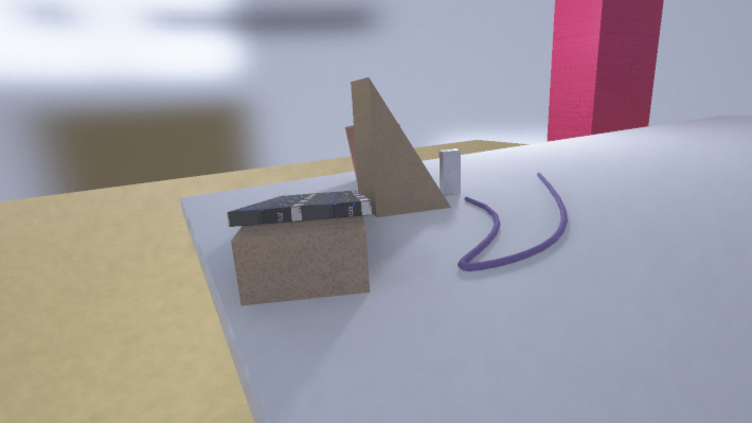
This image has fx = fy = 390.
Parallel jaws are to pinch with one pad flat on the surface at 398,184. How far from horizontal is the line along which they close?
Roughly 0 deg
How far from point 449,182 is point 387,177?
Roughly 0.122 m
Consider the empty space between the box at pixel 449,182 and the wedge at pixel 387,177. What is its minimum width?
Roughly 0.016 m
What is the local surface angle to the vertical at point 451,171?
Roughly 0 deg
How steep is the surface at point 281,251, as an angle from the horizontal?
Roughly 90 deg
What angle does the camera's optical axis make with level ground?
Roughly 16 deg
